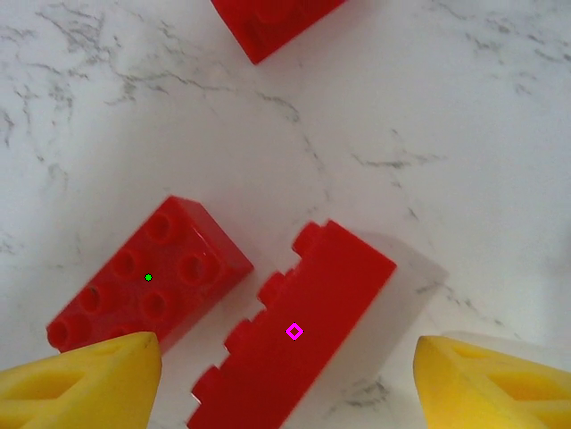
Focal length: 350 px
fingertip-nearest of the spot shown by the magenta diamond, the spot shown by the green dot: the spot shown by the magenta diamond
